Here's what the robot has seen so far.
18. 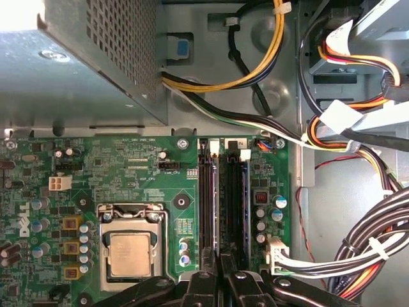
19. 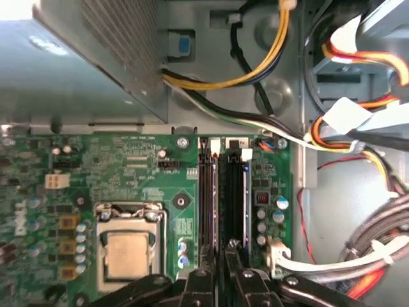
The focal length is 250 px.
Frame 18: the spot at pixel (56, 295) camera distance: 0.184 m
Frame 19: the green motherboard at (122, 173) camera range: 0.189 m
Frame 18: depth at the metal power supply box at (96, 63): 0.075 m
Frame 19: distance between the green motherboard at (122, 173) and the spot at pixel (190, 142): 0.056 m
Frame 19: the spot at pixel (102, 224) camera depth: 0.184 m
